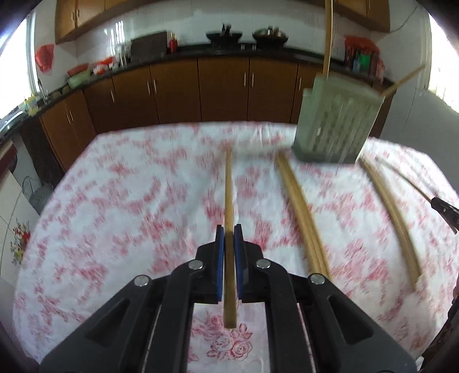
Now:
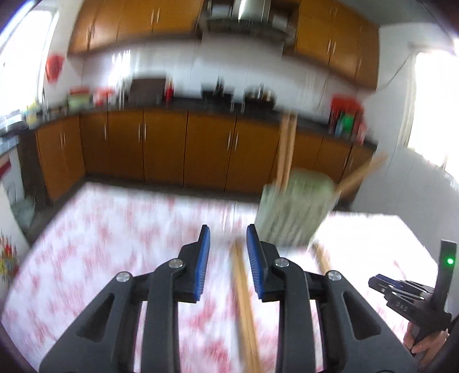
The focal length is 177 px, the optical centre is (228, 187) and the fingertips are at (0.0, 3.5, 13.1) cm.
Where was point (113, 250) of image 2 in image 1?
[131, 183]
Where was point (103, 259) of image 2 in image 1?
[118, 195]
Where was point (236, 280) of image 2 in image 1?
[288, 190]
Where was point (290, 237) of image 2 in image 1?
[336, 152]
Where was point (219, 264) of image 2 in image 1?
[265, 181]
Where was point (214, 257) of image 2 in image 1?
[257, 173]
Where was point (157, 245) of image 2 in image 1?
[185, 168]
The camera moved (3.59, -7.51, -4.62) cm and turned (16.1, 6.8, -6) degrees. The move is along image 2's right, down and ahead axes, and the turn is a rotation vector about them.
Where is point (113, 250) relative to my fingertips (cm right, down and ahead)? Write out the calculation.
Match in image 1: (131, 183)
Lens distortion: too large to triangulate
Estimated depth ≈ 25.7 cm
Right of the camera ≈ -20.9 cm
Down from the camera ≈ 11.4 cm
From the fingertips = (right, down, depth) - fingertips = (-20.9, 11.4, 25.7) - (0.0, 3.5, 13.1) = (-20.9, 7.9, 12.6) cm
Would closing now pinch that exact spot? no
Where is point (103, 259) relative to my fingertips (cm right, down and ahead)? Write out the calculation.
Match in image 1: (118, 195)
Lens distortion: too large to triangulate
Estimated depth ≈ 23.2 cm
Right of the camera ≈ -22.0 cm
Down from the camera ≈ 12.7 cm
From the fingertips = (right, down, depth) - fingertips = (-22.0, 12.7, 23.2) - (0.0, 3.5, 13.1) = (-22.0, 9.2, 10.1) cm
Would closing now pinch that exact spot? no
